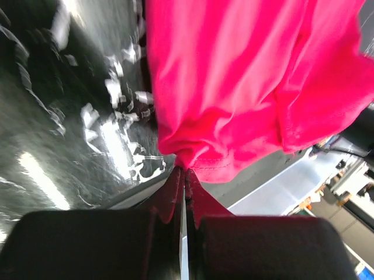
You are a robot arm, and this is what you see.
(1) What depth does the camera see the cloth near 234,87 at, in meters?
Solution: 0.150
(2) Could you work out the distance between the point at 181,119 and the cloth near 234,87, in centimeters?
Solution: 4.3
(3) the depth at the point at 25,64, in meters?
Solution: 0.088
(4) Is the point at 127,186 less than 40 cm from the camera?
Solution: Yes
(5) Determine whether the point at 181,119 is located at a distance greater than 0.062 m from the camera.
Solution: Yes
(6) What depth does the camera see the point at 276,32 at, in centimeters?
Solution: 14.7
